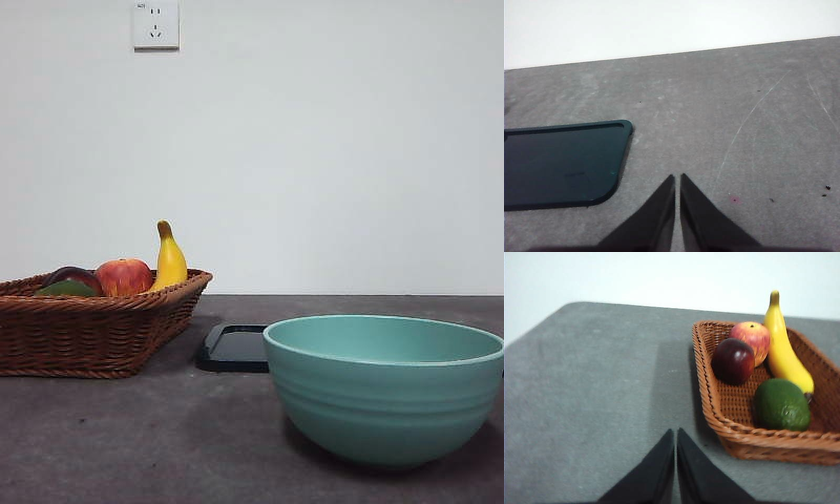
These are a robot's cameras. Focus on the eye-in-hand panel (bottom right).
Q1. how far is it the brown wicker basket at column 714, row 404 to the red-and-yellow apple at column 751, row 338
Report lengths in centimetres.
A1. 17.6

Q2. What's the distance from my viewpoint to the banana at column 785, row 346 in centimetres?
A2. 37.9

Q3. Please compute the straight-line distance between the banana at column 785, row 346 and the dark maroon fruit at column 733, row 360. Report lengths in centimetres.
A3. 10.8

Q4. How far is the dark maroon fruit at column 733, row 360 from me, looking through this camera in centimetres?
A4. 33.1

